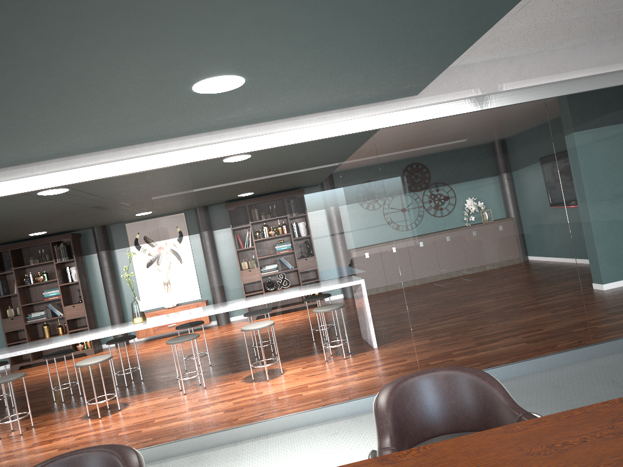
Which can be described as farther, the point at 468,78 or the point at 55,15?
the point at 468,78

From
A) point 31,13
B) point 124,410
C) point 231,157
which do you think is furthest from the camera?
point 124,410

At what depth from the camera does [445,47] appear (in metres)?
2.63

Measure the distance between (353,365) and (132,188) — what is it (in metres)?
3.00

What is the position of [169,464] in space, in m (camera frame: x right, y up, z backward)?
(-0.90, -1.46, -3.42)

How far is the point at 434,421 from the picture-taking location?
5.53 feet

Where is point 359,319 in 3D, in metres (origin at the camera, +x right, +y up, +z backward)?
(0.33, -0.59, -3.68)

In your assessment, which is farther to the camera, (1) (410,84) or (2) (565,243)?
(2) (565,243)

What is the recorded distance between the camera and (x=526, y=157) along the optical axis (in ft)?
12.5

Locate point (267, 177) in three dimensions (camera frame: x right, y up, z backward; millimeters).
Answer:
(-297, 375, -3631)

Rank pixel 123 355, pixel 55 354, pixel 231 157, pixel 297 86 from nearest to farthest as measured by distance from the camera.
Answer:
pixel 297 86, pixel 231 157, pixel 55 354, pixel 123 355

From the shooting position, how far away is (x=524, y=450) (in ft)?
3.95

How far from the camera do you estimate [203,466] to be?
3.29 metres

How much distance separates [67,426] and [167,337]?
13.8 ft

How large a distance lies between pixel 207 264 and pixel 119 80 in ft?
5.33

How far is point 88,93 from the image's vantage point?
229 centimetres

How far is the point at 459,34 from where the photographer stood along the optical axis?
2.47m

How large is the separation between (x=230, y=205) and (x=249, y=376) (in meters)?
1.15

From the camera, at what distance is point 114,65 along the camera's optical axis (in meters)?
2.03

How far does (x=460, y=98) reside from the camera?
368 cm

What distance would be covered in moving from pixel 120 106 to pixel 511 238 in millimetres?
2697

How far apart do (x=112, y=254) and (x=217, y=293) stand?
6242 millimetres

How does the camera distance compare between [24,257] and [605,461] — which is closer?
[605,461]
